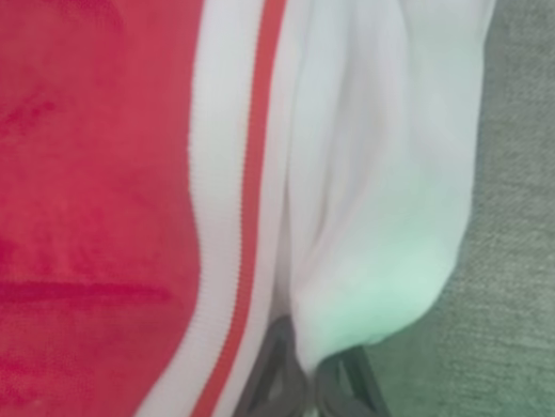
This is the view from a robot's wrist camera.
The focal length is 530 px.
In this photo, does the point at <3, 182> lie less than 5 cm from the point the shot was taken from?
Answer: no
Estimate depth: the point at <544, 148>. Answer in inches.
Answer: approx. 4.0 in
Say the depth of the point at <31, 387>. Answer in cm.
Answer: approx. 10.6 cm
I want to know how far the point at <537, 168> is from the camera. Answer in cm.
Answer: approx. 10.2 cm
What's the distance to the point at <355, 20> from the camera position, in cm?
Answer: approx. 10.3 cm
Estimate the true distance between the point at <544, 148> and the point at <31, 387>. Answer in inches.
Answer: approx. 4.5 in
